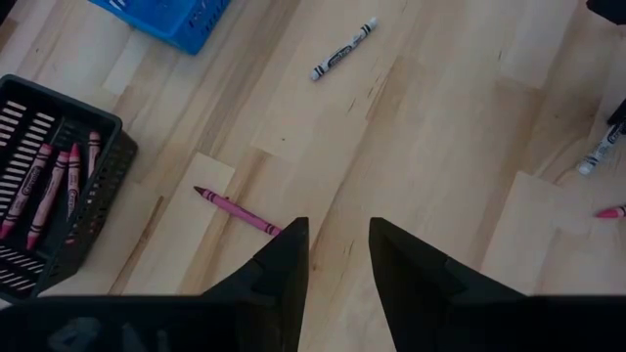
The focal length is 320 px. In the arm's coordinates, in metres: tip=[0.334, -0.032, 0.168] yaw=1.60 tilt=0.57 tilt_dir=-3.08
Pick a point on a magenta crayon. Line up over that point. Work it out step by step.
Magenta crayon: at (238, 211)
Spot straight below the gripper: (332, 244)
Offset right in the picture ≈ -0.083 m
Offset up in the picture ≈ 0.029 m
Picture right, in the arm's axes = (cos(yaw), sin(yaw)) = (cos(1.60), sin(1.60)) = (-0.029, 1.000)
Picture up, in the arm's axes = (-sin(yaw), cos(yaw)) = (-1.000, -0.029)
Move = offset right · picture right + offset up · picture up = -0.083 · (-0.029, 1.000) + 0.029 · (-1.000, -0.029) = (-0.027, -0.084) m
Target = tip + move = (0.334, -0.032) + (-0.027, -0.084) = (0.307, -0.116) m
Length of the move = √((-0.027)² + (-0.084)²) = 0.088 m
Lined up before the move (within 0.02 m)? 0.088 ≥ 0.02, so no
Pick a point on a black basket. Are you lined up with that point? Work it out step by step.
Black basket: at (55, 253)
Spot straight below the gripper: (332, 244)
Offset right in the picture ≈ -0.207 m
Offset up in the picture ≈ -0.007 m
Picture right, in the arm's axes = (cos(yaw), sin(yaw)) = (cos(1.60), sin(1.60)) = (-0.029, 1.000)
Picture up, in the arm's axes = (-sin(yaw), cos(yaw)) = (-1.000, -0.029)
Move = offset right · picture right + offset up · picture up = -0.207 · (-0.029, 1.000) + (-0.007) · (-1.000, -0.029) = (0.013, -0.207) m
Target = tip + move = (0.334, -0.032) + (0.013, -0.207) = (0.347, -0.239) m
Length of the move = √(0.013² + (-0.207)²) = 0.207 m
Lined up (within 0.02 m)? 0.207 ≥ 0.02, so no
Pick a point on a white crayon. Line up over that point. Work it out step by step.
White crayon: at (334, 60)
Spot straight below the gripper: (332, 244)
Offset right in the picture ≈ 0.004 m
Offset up in the picture ≈ 0.170 m
Picture right, in the arm's axes = (cos(yaw), sin(yaw)) = (cos(1.60), sin(1.60)) = (-0.029, 1.000)
Picture up, in the arm's axes = (-sin(yaw), cos(yaw)) = (-1.000, -0.029)
Move = offset right · picture right + offset up · picture up = 0.004 · (-0.029, 1.000) + 0.170 · (-1.000, -0.029) = (-0.170, -0.001) m
Target = tip + move = (0.334, -0.032) + (-0.170, -0.001) = (0.164, -0.033) m
Length of the move = √((-0.170)² + (-0.001)²) = 0.170 m
Lined up before the move (within 0.02 m)? 0.170 ≥ 0.02, so no
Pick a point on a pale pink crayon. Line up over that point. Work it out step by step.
Pale pink crayon: at (44, 206)
Spot straight below the gripper: (332, 244)
Offset right in the picture ≈ -0.259 m
Offset up in the picture ≈ 0.035 m
Picture right, in the arm's axes = (cos(yaw), sin(yaw)) = (cos(1.60), sin(1.60)) = (-0.029, 1.000)
Picture up, in the arm's axes = (-sin(yaw), cos(yaw)) = (-1.000, -0.029)
Move = offset right · picture right + offset up · picture up = -0.259 · (-0.029, 1.000) + 0.035 · (-1.000, -0.029) = (-0.027, -0.260) m
Target = tip + move = (0.334, -0.032) + (-0.027, -0.260) = (0.307, -0.292) m
Length of the move = √((-0.027)² + (-0.260)²) = 0.261 m
Lined up before the move (within 0.02 m)? 0.261 ≥ 0.02, so no
